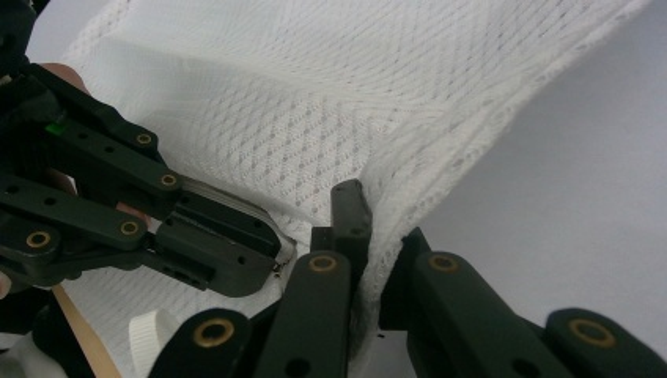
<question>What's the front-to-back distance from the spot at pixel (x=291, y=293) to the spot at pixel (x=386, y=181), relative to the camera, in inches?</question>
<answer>1.3</answer>
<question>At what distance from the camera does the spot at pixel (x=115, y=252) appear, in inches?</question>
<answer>4.4</answer>
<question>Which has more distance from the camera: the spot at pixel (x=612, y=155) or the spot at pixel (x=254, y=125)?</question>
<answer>spot at pixel (x=254, y=125)</answer>
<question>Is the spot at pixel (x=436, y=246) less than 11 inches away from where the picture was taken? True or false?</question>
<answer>True</answer>
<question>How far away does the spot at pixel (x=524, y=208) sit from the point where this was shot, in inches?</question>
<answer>4.9</answer>
